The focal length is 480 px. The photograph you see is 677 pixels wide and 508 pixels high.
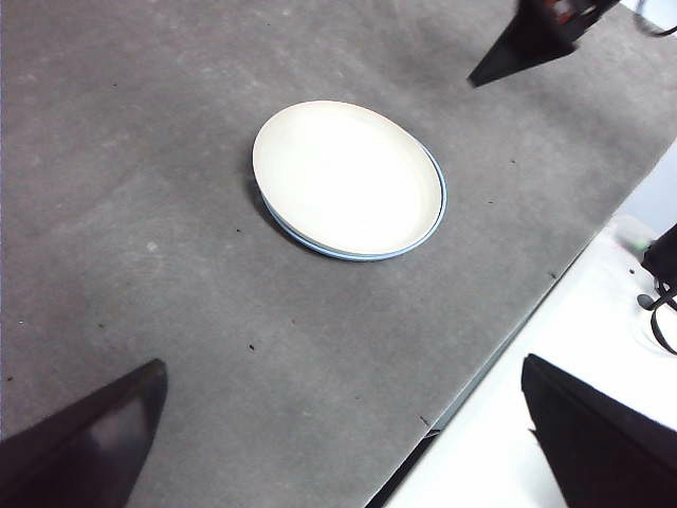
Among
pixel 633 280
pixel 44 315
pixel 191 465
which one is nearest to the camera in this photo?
pixel 191 465

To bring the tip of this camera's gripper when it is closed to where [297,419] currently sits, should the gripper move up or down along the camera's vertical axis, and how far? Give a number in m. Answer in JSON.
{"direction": "down", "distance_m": 0.104}

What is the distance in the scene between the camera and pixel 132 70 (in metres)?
0.565

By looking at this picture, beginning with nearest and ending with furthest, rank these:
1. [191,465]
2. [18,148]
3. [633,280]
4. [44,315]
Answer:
1. [191,465]
2. [44,315]
3. [18,148]
4. [633,280]

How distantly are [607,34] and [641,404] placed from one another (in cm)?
63.9

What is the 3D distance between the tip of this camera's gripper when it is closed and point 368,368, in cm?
30.7

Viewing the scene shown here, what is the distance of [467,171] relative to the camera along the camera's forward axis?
57.4cm

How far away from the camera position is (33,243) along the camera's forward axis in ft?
1.405

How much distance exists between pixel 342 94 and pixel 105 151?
0.285 metres

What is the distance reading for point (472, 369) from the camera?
439mm

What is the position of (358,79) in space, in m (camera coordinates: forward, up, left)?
(0.631, 0.229, -0.015)

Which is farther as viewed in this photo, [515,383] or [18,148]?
[18,148]

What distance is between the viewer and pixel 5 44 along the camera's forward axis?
552 millimetres

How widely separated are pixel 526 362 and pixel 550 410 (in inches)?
0.56

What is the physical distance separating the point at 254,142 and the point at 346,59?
0.660ft

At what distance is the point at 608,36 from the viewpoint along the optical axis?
79.7 cm

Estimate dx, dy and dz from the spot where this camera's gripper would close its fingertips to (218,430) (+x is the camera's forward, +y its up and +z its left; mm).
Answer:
(251, -107, 100)

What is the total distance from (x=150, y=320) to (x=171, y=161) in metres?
0.181

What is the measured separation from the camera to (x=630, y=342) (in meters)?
0.478

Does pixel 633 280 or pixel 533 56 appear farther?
pixel 633 280

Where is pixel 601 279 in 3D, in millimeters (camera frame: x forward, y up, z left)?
(515, -27, -272)

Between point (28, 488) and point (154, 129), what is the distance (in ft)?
1.658

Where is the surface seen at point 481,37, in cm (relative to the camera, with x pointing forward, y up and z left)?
(73.2, 32.9, -20.5)

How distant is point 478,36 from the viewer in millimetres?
732

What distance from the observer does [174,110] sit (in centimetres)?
54.3

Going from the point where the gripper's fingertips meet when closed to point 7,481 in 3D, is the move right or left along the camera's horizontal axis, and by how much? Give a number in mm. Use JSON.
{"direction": "left", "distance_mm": 53}

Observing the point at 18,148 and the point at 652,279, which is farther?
the point at 652,279
